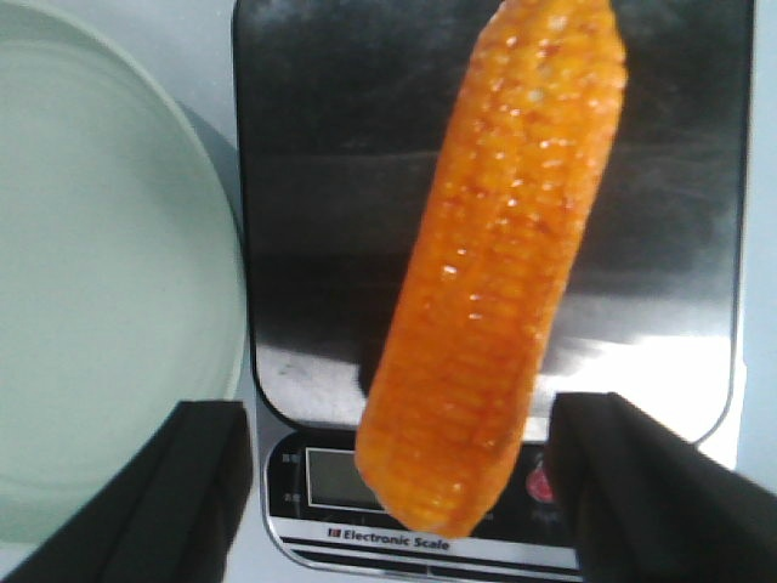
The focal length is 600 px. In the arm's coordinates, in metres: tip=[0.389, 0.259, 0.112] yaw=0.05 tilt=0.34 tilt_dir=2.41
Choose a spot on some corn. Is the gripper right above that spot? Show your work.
Corn: pixel (532, 126)
Where the gripper would land: (419, 408)
Error right in the image ≈ 0.025 m
Error up in the image ≈ 0.061 m
Image right, in the arm's axes = (cos(yaw), sin(yaw)) = (cos(0.05), sin(0.05)) = (0.999, 0.050)
Image up, in the arm's axes = (-sin(yaw), cos(yaw)) = (-0.050, 0.999)
Move = error right × image right + error up × image up = 0.025 × (0.999, 0.050) + 0.061 × (-0.050, 0.999) = (0.022, 0.062) m
Target = tip + move = (0.389, 0.259) + (0.022, 0.062) = (0.411, 0.321) m
Distance to move = √(0.022² + 0.062²) = 0.066 m
Lined up (within 0.02 m)? 0.066 ≥ 0.02, so no
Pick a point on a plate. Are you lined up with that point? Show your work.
Plate: pixel (123, 290)
Where the gripper would land: (419, 408)
Error right in the image ≈ -0.125 m
Error up in the image ≈ 0.016 m
Image right, in the arm's axes = (cos(yaw), sin(yaw)) = (cos(0.05), sin(0.05)) = (0.999, 0.050)
Image up, in the arm's axes = (-sin(yaw), cos(yaw)) = (-0.050, 0.999)
Move = error right × image right + error up × image up = -0.125 × (0.999, 0.050) + 0.016 × (-0.050, 0.999) = (-0.126, 0.010) m
Target = tip + move = (0.389, 0.259) + (-0.126, 0.010) = (0.263, 0.269) m
Distance to move = √((-0.126)² + 0.010²) = 0.126 m
Lined up (within 0.02 m)? 0.126 ≥ 0.02, so no
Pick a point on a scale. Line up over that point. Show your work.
Scale: pixel (346, 84)
Where the gripper would land: (419, 408)
Error right in the image ≈ -0.026 m
Error up in the image ≈ 0.079 m
Image right, in the arm's axes = (cos(yaw), sin(yaw)) = (cos(0.05), sin(0.05)) = (0.999, 0.050)
Image up, in the arm's axes = (-sin(yaw), cos(yaw)) = (-0.050, 0.999)
Move = error right × image right + error up × image up = -0.026 × (0.999, 0.050) + 0.079 × (-0.050, 0.999) = (-0.030, 0.078) m
Target = tip + move = (0.389, 0.259) + (-0.030, 0.078) = (0.359, 0.337) m
Distance to move = √((-0.030)² + 0.078²) = 0.084 m
Lined up before moving (within 0.02 m)? 0.084 ≥ 0.02, so no
